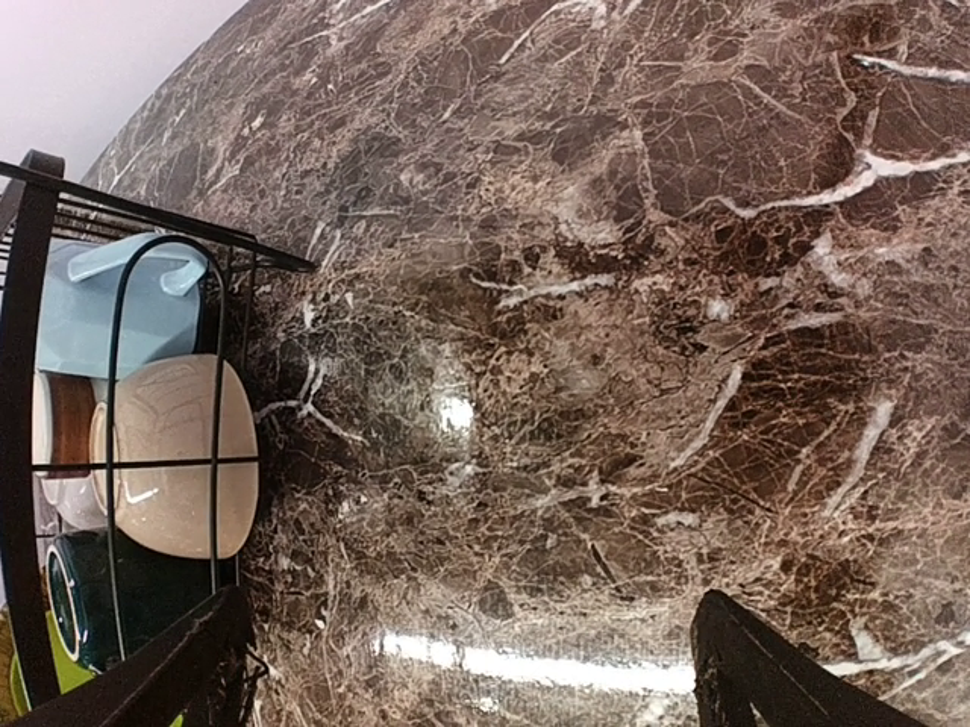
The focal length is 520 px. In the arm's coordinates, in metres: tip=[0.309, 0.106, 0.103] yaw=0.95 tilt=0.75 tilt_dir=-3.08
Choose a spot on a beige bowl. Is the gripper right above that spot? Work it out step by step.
Beige bowl: pixel (162, 402)
Going straight down, the gripper lands at: (609, 534)
Gap right in the image ≈ -0.183 m
Gap up in the image ≈ 0.048 m
Image right, in the arm's axes = (cos(yaw), sin(yaw)) = (cos(0.95), sin(0.95)) = (0.582, 0.813)
Image up, in the arm's axes = (-sin(yaw), cos(yaw)) = (-0.813, 0.582)
Move = gap right × image right + gap up × image up = -0.183 × (0.582, 0.813) + 0.048 × (-0.813, 0.582) = (-0.146, -0.121) m
Target = tip + move = (0.309, 0.106) + (-0.146, -0.121) = (0.163, -0.015) m
Length of the move = √((-0.146)² + (-0.121)²) = 0.190 m
Lined up (within 0.02 m)? 0.190 ≥ 0.02, so no
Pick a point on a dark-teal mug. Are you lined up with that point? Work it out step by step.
Dark-teal mug: pixel (159, 586)
Going straight down, the gripper lands at: (609, 534)
Gap right in the image ≈ -0.225 m
Gap up in the image ≈ -0.054 m
Image right, in the arm's axes = (cos(yaw), sin(yaw)) = (cos(0.95), sin(0.95)) = (0.582, 0.813)
Image up, in the arm's axes = (-sin(yaw), cos(yaw)) = (-0.813, 0.582)
Move = gap right × image right + gap up × image up = -0.225 × (0.582, 0.813) + (-0.054) × (-0.813, 0.582) = (-0.087, -0.214) m
Target = tip + move = (0.309, 0.106) + (-0.087, -0.214) = (0.222, -0.108) m
Length of the move = √((-0.087)² + (-0.214)²) = 0.231 m
Lined up (within 0.02 m)? 0.231 ≥ 0.02, so no
